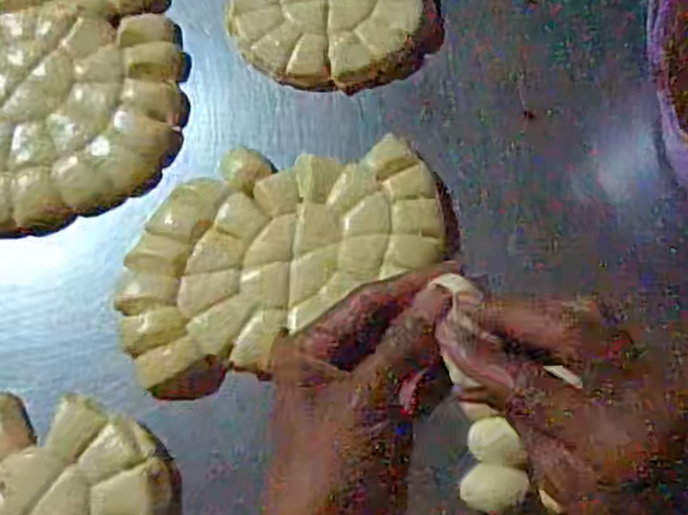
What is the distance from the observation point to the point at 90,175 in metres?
0.573

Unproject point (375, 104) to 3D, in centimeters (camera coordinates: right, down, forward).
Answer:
(2.7, -13.0, 57.4)

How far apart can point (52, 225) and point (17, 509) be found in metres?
0.199

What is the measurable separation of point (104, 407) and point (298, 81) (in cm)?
28.5

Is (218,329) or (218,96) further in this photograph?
(218,96)

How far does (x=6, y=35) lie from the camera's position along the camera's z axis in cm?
60.2

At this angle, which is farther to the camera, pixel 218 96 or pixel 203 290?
pixel 218 96

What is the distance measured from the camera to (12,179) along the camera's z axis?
0.572m

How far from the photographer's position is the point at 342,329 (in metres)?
0.339

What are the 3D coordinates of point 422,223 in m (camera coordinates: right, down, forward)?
(0.061, -0.028, 0.529)

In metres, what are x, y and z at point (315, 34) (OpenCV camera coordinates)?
(-0.023, -0.190, 0.576)

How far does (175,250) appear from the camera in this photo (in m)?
0.542

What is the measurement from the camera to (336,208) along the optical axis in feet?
1.783

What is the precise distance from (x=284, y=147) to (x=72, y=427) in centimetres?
25.5

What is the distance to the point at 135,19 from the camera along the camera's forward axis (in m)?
0.598

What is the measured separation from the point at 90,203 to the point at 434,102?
0.286 metres

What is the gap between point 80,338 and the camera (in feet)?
1.789

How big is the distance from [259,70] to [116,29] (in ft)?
0.409

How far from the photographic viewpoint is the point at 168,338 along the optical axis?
532 millimetres

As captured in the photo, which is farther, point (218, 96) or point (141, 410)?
point (218, 96)

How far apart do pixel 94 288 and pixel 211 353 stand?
10.7 cm
